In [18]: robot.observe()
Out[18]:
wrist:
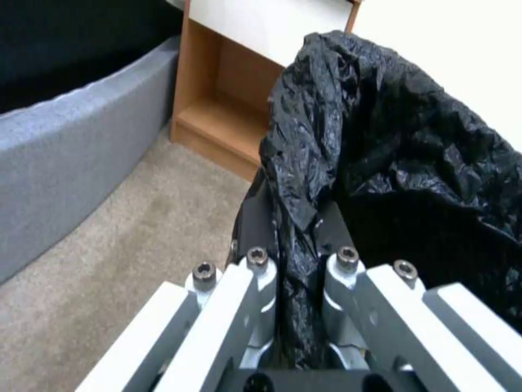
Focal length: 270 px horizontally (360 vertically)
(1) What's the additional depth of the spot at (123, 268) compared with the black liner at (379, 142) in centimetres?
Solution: 32.5
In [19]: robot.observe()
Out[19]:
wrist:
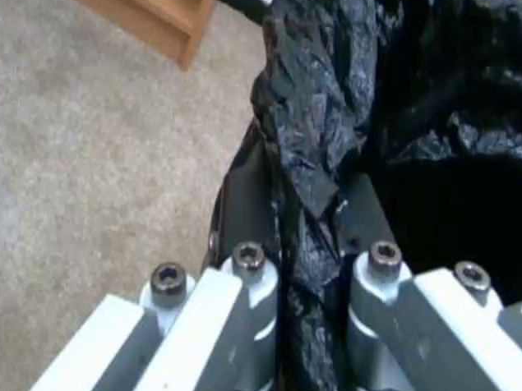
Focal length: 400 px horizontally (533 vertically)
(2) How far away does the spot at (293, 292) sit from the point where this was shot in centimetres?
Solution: 9.5
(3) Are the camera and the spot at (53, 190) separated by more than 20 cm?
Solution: yes
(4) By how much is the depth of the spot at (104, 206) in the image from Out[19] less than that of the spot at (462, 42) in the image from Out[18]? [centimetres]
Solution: 32.5
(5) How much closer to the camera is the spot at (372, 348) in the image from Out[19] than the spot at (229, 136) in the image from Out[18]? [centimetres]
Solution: 71.3
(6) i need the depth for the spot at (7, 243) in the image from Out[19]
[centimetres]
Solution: 42.1
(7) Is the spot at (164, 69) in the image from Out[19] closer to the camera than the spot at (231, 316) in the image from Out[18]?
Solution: no
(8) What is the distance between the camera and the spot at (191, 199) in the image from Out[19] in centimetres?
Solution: 58.1
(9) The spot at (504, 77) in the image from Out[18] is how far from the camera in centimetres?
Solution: 83.0
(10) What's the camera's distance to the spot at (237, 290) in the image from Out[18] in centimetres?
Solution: 8.0
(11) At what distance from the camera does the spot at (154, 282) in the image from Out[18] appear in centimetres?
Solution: 49.7
